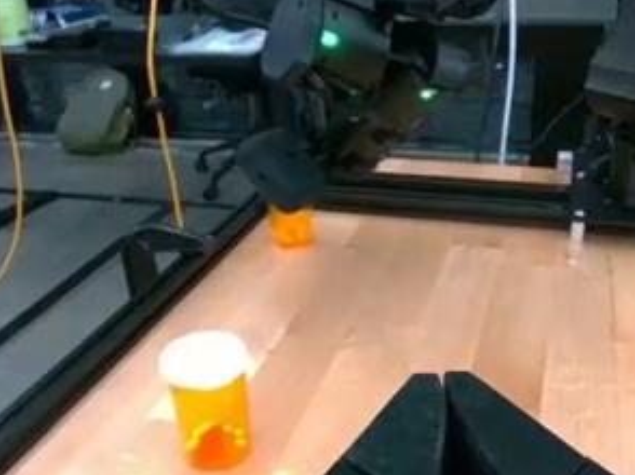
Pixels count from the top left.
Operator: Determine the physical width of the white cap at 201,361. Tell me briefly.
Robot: That'd be about 4.6 centimeters.
